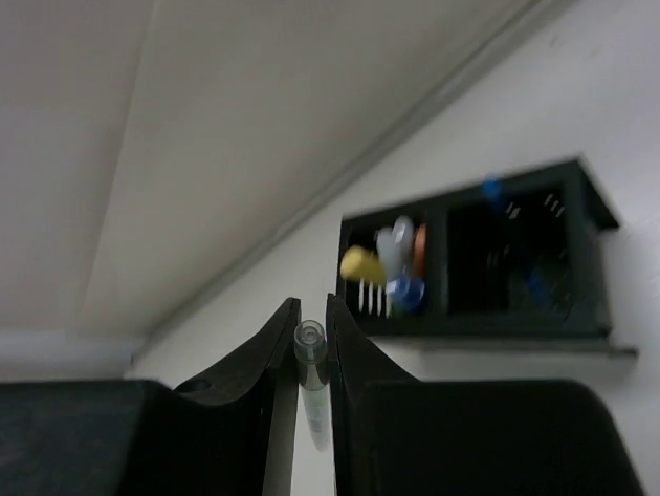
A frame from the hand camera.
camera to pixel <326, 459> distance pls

47 cm.

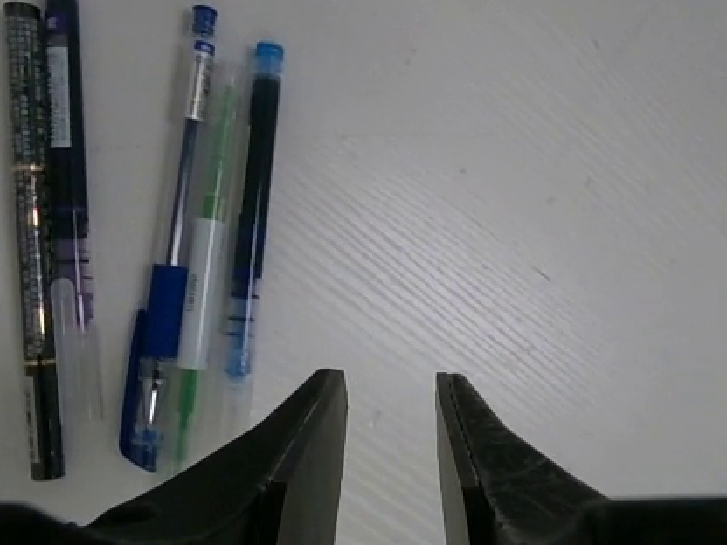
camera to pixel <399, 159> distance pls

25 cm.

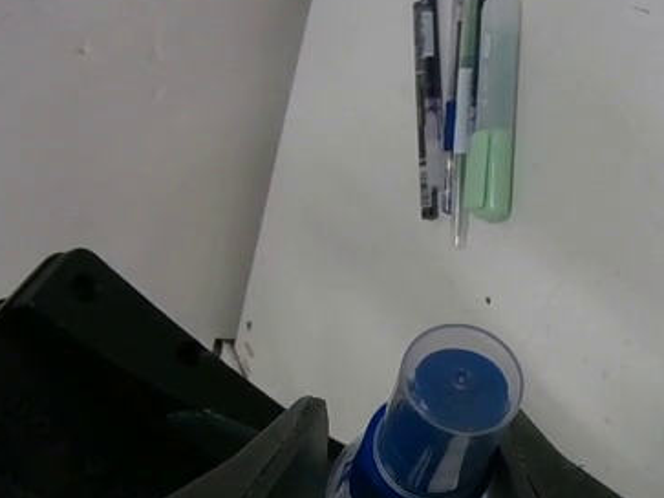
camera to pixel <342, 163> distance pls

57 cm.

